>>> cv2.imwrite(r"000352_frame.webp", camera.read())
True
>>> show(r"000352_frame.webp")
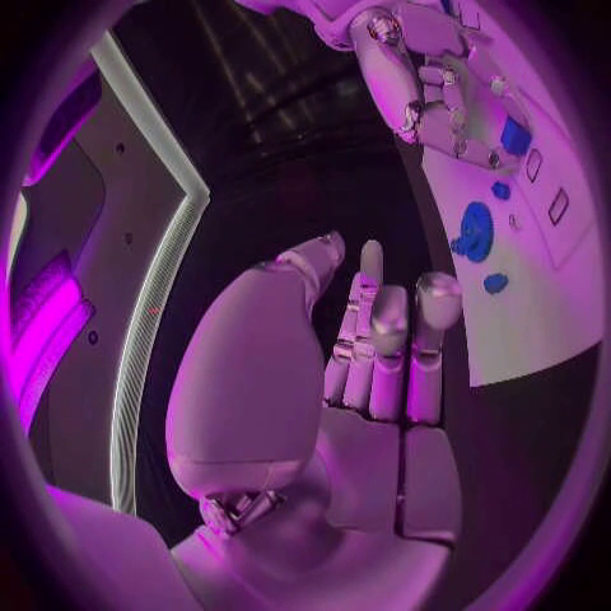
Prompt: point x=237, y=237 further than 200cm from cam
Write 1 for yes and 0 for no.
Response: 0

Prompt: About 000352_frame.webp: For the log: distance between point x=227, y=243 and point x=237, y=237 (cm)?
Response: 8.9cm.

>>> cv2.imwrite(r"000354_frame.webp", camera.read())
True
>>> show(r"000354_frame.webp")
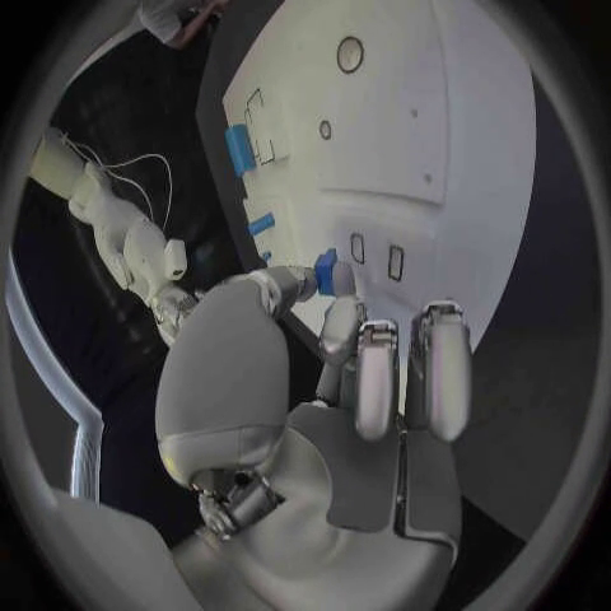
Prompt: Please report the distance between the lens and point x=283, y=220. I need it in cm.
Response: 23.3cm.

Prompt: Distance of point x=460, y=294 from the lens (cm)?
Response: 9.1cm.

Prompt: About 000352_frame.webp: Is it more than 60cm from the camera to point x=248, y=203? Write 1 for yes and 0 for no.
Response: 1

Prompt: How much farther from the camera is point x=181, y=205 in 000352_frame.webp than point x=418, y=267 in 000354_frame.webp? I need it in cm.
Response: 118.5cm.

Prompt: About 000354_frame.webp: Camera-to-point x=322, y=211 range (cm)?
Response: 16.7cm.

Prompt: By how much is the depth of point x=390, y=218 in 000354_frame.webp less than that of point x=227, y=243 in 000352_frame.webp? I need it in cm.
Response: 97.7cm.

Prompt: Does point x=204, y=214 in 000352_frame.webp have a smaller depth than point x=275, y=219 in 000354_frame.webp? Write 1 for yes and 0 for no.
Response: 0

